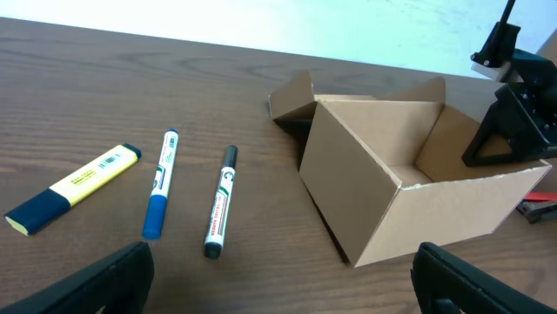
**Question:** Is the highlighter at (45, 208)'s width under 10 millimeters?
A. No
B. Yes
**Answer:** A

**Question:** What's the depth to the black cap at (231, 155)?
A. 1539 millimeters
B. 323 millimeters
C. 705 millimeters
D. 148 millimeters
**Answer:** B

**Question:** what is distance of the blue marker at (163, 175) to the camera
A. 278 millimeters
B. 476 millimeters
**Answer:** A

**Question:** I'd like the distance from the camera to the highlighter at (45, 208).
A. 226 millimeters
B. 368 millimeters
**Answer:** A

